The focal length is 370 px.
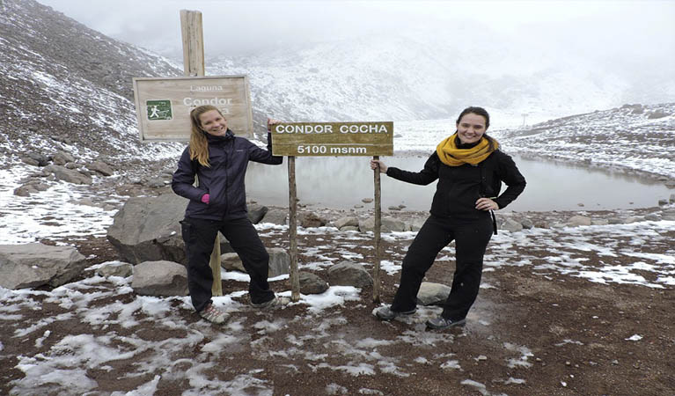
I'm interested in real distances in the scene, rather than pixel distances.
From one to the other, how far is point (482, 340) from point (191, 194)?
3.50 meters

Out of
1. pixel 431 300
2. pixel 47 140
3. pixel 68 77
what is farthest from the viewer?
pixel 68 77

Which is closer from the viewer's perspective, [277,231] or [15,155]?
[277,231]

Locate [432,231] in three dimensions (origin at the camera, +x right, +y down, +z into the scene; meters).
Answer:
(1.03, 0.36, 3.98)

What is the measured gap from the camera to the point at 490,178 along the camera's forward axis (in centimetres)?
373

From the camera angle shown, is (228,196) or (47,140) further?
(47,140)

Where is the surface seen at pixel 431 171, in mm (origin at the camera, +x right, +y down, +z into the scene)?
(1072, -306, 4168)

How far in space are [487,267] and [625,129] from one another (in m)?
57.9

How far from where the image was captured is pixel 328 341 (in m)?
3.93

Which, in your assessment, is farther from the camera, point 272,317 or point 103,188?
point 103,188

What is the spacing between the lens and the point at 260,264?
4.33 meters

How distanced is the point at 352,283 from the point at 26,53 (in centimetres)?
3982

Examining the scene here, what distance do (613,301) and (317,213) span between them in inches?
360

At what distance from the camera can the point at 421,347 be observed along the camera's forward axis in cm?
381

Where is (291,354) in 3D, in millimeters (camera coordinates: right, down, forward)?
(-458, 1565, 3666)

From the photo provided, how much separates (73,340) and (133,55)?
72878 millimetres

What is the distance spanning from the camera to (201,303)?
168 inches

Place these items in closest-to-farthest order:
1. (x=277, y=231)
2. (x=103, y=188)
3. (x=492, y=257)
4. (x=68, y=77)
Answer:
(x=492, y=257)
(x=277, y=231)
(x=103, y=188)
(x=68, y=77)

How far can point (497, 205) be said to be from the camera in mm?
3666

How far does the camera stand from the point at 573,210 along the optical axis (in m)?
14.2

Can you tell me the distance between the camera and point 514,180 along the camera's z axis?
3807 mm

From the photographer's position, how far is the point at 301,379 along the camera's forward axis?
327cm

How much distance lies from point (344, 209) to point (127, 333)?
35.2ft
